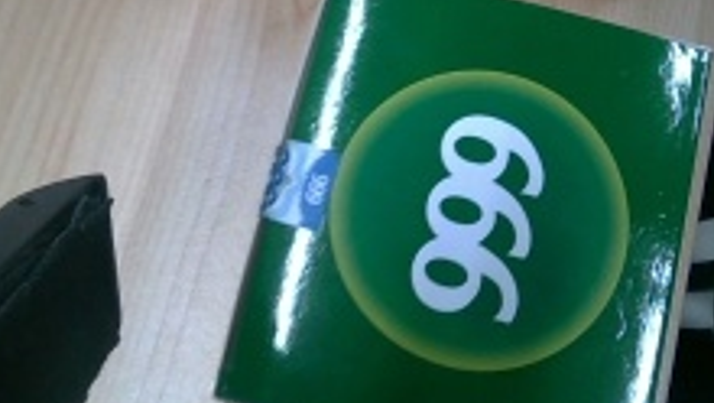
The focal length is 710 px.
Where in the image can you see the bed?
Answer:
can't see any bed
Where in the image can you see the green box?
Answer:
[478, 271]
